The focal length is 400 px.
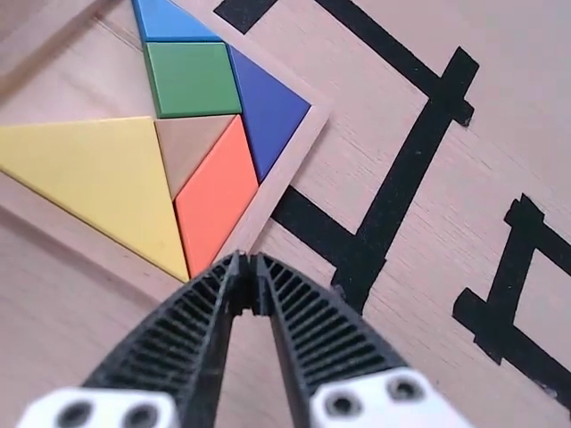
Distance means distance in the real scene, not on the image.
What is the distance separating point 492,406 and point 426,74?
180 millimetres

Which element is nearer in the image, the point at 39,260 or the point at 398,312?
the point at 39,260

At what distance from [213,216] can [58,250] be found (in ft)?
0.184

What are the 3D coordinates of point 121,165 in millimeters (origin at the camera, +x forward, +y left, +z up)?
(155, 61, 17)

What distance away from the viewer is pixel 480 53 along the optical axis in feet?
0.868

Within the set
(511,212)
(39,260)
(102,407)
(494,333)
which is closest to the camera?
(102,407)

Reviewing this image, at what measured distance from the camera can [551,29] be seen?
0.998 feet

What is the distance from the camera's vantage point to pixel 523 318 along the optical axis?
0.214 m

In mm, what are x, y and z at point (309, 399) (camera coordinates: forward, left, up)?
(76, -5, -36)

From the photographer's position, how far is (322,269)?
181 mm

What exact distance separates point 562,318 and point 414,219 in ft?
0.342

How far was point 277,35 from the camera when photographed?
0.210 meters

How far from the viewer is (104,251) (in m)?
0.146

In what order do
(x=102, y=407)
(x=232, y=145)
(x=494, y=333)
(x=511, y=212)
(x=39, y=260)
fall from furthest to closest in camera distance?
(x=511, y=212) > (x=494, y=333) > (x=232, y=145) > (x=39, y=260) > (x=102, y=407)

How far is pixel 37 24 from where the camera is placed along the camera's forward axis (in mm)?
165

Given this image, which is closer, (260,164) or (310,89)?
(260,164)

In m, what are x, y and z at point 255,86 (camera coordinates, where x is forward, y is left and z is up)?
(0.187, 0.011, 0.057)

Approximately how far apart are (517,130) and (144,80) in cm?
22.3

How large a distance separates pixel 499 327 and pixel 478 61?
6.50 inches

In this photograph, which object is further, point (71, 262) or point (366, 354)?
point (71, 262)

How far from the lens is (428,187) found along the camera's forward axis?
0.217 meters

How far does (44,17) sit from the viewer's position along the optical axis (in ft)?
0.547
